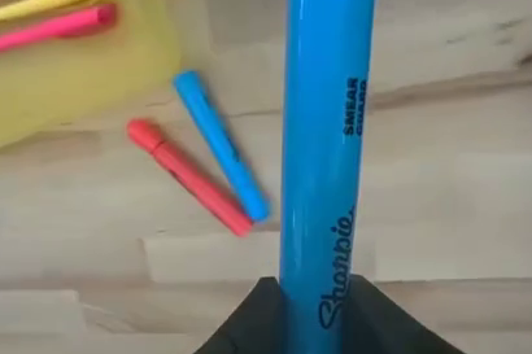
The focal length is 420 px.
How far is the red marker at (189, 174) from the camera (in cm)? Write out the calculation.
True size ≈ 12.1 cm
Opposite edges: (131, 121), (249, 229)
Apparent size = √((249 - 131)² + (229 - 121)²) = 160 px
Distance from the camera = focal length × true size / apparent size = 420 × 12.1 / 160 = 31.8 cm
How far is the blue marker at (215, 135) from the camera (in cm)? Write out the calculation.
True size ≈ 12.0 cm
Opposite edges: (182, 73), (261, 220)
Apparent size = √((261 - 182)² + (220 - 73)²) = 167 px
Distance from the camera = focal length × true size / apparent size = 420 × 12.0 / 167 = 30.2 cm
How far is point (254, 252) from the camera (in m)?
0.344
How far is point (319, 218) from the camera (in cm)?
8.9
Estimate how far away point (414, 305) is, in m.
0.331
